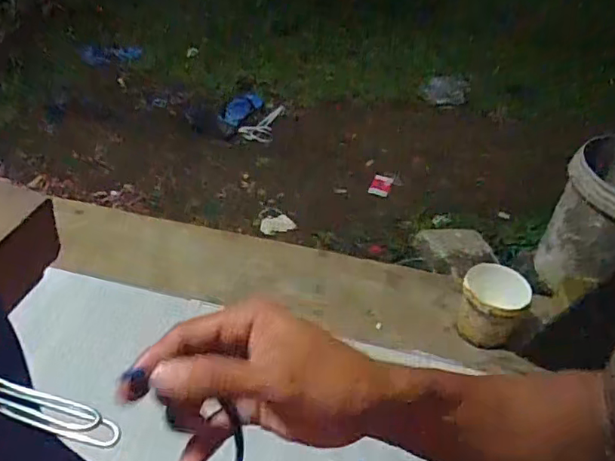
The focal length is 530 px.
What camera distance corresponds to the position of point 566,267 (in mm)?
1248

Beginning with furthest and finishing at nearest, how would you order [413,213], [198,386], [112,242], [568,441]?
1. [413,213]
2. [112,242]
3. [568,441]
4. [198,386]

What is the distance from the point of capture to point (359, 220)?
1.607 m

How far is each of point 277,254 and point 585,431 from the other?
3.253 feet

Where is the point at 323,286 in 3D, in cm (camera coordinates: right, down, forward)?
(3.5, 12.2, 116.4)

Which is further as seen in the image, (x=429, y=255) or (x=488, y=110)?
(x=429, y=255)

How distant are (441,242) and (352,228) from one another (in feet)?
0.901

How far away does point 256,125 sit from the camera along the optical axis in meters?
1.875

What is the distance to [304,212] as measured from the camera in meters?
1.683

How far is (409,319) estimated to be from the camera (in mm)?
1148

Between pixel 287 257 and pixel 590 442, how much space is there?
3.275 feet

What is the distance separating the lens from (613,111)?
1256 millimetres

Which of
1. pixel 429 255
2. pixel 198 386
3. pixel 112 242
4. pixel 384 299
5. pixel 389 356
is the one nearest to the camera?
pixel 198 386

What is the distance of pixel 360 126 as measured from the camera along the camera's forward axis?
4.875 feet

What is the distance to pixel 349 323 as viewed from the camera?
1146mm

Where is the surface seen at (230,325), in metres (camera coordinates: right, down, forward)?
(-0.038, 0.047, 0.264)

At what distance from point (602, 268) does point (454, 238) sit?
409mm

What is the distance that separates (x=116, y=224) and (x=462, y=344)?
0.858 meters

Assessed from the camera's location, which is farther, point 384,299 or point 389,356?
point 384,299

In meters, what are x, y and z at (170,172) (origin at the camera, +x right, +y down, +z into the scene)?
(-0.432, -0.184, 1.675)

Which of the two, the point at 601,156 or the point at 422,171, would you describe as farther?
the point at 422,171

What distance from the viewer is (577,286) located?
1109mm

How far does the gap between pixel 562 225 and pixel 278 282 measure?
72.3 centimetres
